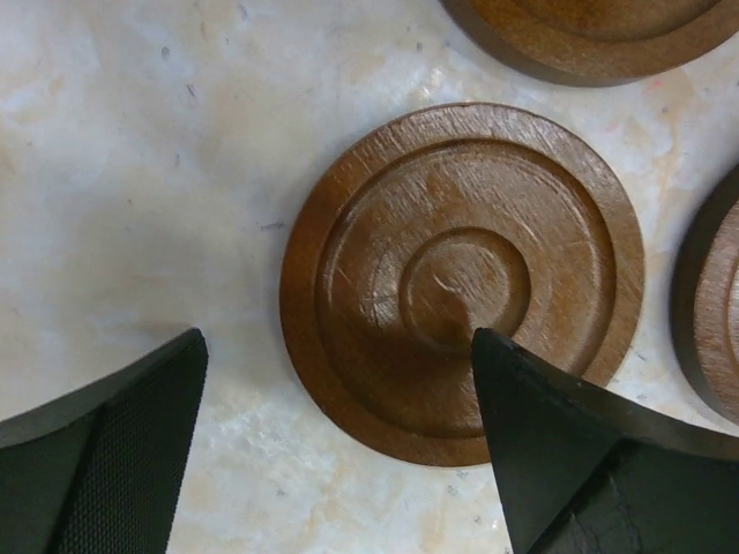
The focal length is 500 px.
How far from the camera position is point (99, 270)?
14.3 centimetres

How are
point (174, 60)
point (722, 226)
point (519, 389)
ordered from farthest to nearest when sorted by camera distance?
point (722, 226)
point (174, 60)
point (519, 389)

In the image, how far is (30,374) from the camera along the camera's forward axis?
146 mm

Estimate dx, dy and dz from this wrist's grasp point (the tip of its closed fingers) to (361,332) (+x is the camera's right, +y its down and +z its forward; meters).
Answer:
(0.007, -0.002, 0.002)

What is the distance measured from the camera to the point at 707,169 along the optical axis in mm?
162

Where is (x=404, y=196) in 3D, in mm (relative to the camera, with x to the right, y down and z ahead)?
(10, -23, 142)

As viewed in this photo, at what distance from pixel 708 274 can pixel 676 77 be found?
6.0 cm

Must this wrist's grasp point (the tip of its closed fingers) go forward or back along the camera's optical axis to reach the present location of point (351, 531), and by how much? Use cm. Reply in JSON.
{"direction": "forward", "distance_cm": 2.2}

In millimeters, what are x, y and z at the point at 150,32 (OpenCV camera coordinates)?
(-60, -67, 133)

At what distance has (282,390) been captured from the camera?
157 millimetres

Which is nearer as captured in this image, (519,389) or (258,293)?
(519,389)

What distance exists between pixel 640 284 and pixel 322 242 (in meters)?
0.097

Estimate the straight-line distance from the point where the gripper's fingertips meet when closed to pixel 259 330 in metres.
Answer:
0.025

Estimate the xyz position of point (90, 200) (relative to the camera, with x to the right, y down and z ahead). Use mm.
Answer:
(-81, -22, 139)

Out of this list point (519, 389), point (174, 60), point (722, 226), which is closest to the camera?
point (519, 389)

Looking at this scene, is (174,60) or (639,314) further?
(639,314)

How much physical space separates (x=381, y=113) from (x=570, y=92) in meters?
0.057

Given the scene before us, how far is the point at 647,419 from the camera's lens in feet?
0.280

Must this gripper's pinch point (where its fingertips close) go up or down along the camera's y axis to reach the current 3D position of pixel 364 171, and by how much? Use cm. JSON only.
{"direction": "up", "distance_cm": 4.8}

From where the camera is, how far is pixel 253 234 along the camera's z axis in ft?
0.482

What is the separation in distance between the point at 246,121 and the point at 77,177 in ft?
0.167

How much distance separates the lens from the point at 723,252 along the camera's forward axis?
158mm

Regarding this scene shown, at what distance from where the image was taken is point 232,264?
0.485 feet

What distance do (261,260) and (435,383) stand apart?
0.217ft

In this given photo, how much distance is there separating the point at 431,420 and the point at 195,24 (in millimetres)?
136

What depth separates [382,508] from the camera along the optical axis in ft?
0.559
